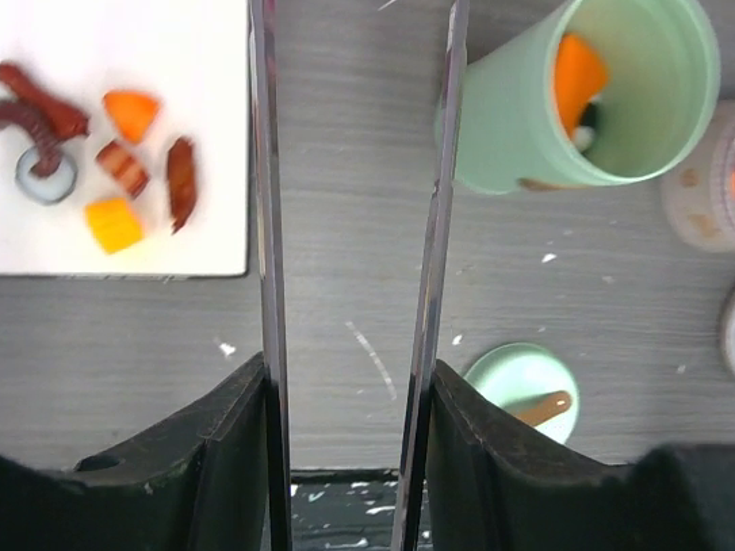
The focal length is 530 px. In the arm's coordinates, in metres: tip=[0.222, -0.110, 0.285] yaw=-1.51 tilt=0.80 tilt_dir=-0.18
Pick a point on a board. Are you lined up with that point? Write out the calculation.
Board: pixel (192, 237)
Where the gripper would land if it went straight down: (266, 287)
Offset right in the picture: about -0.053 m
Offset up in the picture: about 0.037 m
Picture right, in the arm's axes = (cos(yaw), sin(yaw)) = (cos(-1.51), sin(-1.51)) = (0.061, -0.998)
Picture up, in the arm's axes = (-sin(yaw), cos(yaw)) = (0.998, 0.061)
Move = offset right * picture right + offset up * picture up = -0.053 * (0.061, -0.998) + 0.037 * (0.998, 0.061) = (0.034, 0.055) m
Goal = tip + move = (0.222, -0.110) + (0.034, 0.055) = (0.256, -0.055) m
Length of the move = sqrt(0.034^2 + 0.055^2) = 0.065 m
Lined up (within 0.02 m)? 0.065 >= 0.02, so no
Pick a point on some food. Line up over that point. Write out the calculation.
Food: pixel (126, 169)
Where the gripper would land if it went straight down: (266, 287)
Offset right in the picture: about -0.093 m
Offset up in the picture: about 0.081 m
Picture right, in the arm's axes = (cos(yaw), sin(yaw)) = (cos(-1.51), sin(-1.51)) = (0.061, -0.998)
Picture up, in the arm's axes = (-sin(yaw), cos(yaw)) = (0.998, 0.061)
Move = offset right * picture right + offset up * picture up = -0.093 * (0.061, -0.998) + 0.081 * (0.998, 0.061) = (0.075, 0.098) m
Goal = tip + move = (0.222, -0.110) + (0.075, 0.098) = (0.297, -0.012) m
Length of the move = sqrt(0.075^2 + 0.098^2) = 0.123 m
Lined up already (within 0.02 m)? 0.123 >= 0.02, so no
